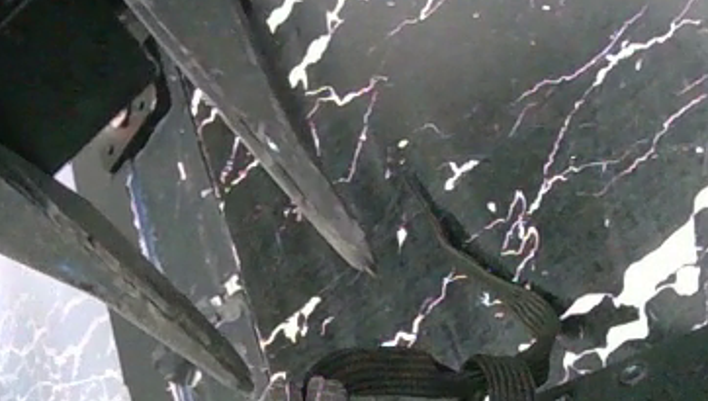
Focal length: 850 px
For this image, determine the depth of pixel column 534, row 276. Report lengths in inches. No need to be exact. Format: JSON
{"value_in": 11}
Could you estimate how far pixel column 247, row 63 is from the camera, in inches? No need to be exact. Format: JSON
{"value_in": 7}
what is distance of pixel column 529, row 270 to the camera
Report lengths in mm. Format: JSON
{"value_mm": 274}
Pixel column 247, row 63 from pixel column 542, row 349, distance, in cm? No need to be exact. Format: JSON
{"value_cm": 14}
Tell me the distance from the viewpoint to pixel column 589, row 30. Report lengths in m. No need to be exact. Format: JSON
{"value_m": 0.27}
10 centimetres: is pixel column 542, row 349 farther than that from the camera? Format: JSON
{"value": true}
